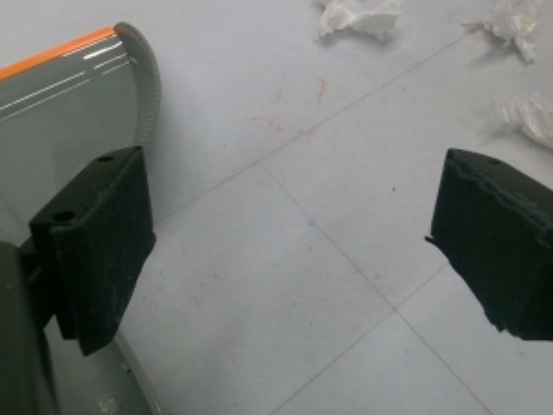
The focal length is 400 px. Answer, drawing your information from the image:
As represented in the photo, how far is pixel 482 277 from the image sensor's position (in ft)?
0.294

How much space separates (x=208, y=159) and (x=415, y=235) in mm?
105

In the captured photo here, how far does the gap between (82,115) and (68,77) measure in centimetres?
3.2

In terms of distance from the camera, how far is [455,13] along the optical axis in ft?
0.842

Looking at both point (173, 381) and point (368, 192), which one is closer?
point (173, 381)

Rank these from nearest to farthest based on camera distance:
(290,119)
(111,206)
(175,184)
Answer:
(111,206)
(175,184)
(290,119)

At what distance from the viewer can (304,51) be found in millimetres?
239

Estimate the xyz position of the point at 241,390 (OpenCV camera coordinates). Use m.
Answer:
(-0.013, 0.067, 0.143)

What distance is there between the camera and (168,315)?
15.7cm

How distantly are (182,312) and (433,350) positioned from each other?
9.9cm

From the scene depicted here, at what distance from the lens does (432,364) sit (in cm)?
14.8

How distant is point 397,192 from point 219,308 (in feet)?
0.321

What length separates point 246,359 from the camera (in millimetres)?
149

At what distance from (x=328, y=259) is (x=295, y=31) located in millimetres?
154

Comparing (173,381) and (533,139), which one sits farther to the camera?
(533,139)

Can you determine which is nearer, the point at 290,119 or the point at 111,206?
the point at 111,206

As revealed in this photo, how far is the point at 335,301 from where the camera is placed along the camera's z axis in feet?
0.526

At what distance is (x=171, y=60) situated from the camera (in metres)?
0.235

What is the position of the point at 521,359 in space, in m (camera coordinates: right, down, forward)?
(0.092, 0.057, 0.149)

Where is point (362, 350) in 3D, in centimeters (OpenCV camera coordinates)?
(3.3, 5.5, 15.1)

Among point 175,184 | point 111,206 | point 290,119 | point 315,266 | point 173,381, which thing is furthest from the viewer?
point 290,119

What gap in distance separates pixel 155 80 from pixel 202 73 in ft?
0.107

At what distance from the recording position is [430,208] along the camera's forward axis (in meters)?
0.183
